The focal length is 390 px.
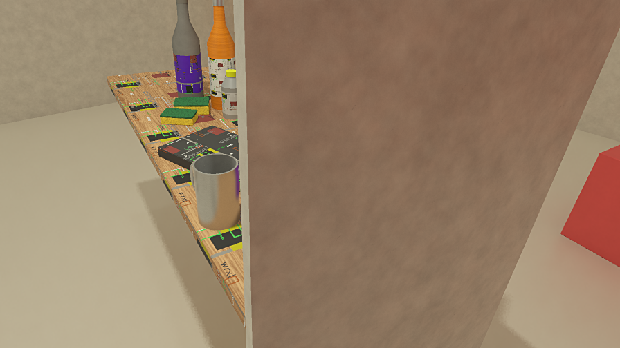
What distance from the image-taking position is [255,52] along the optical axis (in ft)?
1.017

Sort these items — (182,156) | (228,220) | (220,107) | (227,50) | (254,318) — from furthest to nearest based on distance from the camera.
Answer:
(220,107) > (227,50) > (182,156) > (228,220) > (254,318)

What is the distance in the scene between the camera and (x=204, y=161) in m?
0.671

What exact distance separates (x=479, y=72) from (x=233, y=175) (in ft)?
1.284

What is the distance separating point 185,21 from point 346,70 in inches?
33.72

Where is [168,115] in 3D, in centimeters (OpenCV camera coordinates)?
(-37.5, -15.5, 102.9)

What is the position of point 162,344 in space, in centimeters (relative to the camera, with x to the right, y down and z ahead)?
(-49.9, 58.1, 131.7)

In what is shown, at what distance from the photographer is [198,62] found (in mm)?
1124

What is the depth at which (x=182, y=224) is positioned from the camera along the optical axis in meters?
1.885

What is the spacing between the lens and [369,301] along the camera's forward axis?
0.595m

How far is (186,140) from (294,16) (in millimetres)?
661

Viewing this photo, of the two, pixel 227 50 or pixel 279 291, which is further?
pixel 227 50

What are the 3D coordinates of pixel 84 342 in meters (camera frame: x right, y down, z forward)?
(-0.759, 0.570, 1.307)

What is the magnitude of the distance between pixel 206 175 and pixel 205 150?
0.903 ft

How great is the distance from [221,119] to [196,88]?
144 mm

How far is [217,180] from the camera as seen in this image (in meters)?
0.621

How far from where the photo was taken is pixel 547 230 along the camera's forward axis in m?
2.010

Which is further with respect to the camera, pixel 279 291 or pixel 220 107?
pixel 220 107

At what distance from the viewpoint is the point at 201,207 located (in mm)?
654

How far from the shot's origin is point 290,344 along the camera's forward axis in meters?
0.531

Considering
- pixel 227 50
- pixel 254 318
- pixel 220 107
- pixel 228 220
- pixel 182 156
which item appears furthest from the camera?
pixel 220 107

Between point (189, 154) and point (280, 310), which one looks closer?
point (280, 310)

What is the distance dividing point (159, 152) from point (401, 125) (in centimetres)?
62.1
